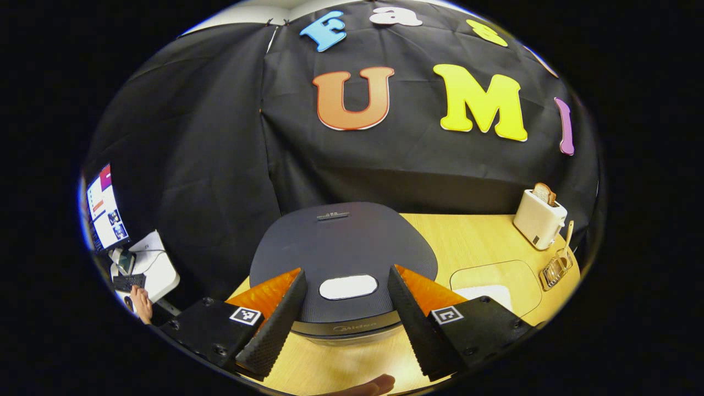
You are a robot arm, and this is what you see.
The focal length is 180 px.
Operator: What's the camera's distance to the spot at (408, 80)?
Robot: 16.7 inches
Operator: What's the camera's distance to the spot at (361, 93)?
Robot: 20.1 inches
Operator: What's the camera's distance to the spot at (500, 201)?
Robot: 18.3 inches
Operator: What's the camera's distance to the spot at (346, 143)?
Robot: 22.8 inches
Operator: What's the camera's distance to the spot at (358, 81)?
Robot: 19.4 inches
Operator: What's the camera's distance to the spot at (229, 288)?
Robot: 25.7 inches
